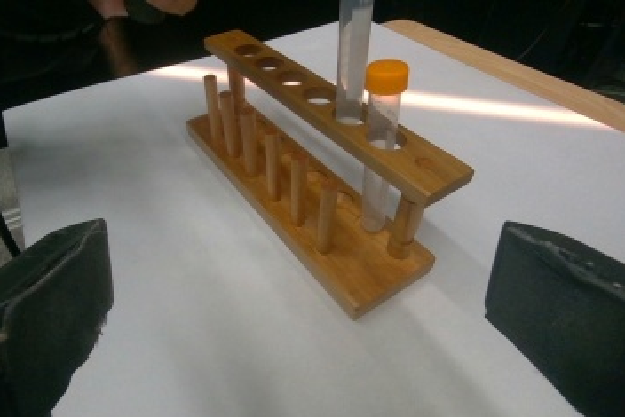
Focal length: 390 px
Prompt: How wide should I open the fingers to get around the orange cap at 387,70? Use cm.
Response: 1.9 cm

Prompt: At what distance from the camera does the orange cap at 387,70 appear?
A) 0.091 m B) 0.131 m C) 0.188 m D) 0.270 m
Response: C

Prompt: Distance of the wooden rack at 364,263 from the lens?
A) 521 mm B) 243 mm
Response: B

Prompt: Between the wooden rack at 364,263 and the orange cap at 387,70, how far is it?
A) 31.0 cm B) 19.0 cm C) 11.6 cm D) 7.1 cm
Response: C

